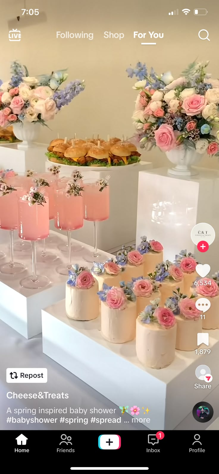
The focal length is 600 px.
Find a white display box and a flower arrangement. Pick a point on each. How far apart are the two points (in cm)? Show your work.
White display box: at (117, 204), depth ≈ 189.7 cm
Flower arrangement: at (117, 295), depth ≈ 109.2 cm
Difference across the image ≈ 20.8 cm
Depth difference = 189.7 − 109.2 = 80.5 cm
Straight-line distance = √(difference across the image² + depth difference²) = √(20.8² + 80.5²) = 83.1 cm
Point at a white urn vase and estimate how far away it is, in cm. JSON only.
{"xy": [183, 161], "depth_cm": 153.3}
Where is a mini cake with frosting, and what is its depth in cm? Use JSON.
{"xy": [156, 336], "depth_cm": 103.6}
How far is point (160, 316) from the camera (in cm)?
104.1
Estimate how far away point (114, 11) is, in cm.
102.0
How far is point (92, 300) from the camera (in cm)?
116.5
